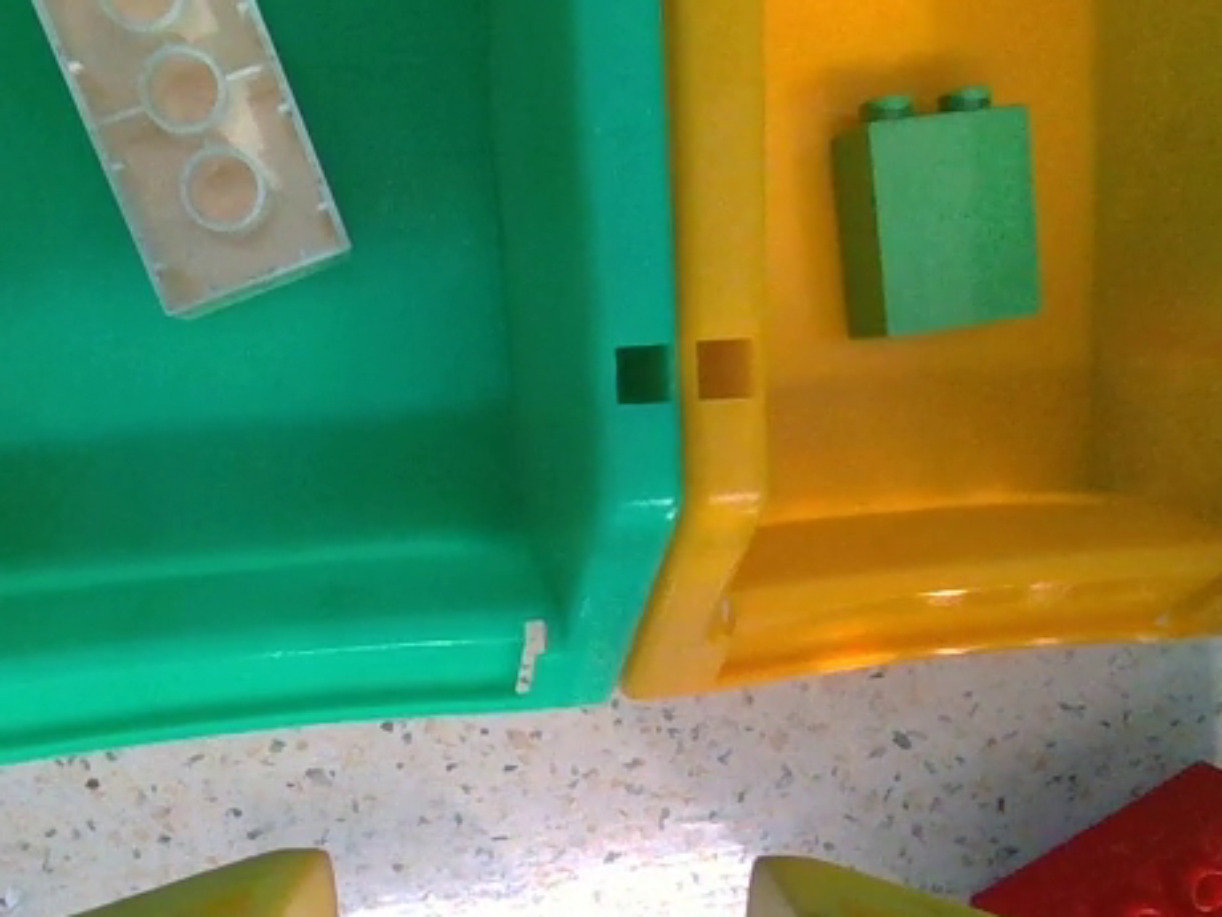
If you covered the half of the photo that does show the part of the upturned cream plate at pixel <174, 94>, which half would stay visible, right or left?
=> Right
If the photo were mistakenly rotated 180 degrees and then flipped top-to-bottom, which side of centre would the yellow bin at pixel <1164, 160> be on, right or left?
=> Left
